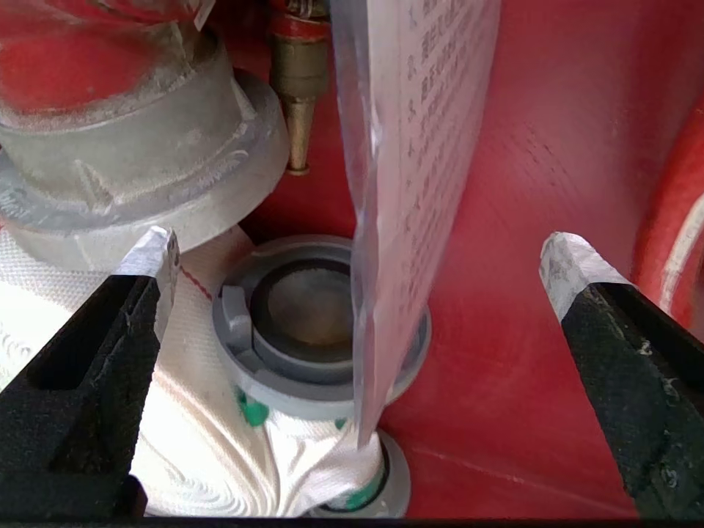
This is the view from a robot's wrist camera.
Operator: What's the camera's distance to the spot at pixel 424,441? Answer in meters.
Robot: 0.422
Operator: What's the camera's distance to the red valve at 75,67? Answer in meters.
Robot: 0.119
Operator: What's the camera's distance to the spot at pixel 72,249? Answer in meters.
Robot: 0.144
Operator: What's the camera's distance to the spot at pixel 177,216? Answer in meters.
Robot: 0.146
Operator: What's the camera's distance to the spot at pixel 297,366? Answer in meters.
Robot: 0.210
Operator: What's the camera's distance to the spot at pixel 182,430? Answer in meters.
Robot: 0.239
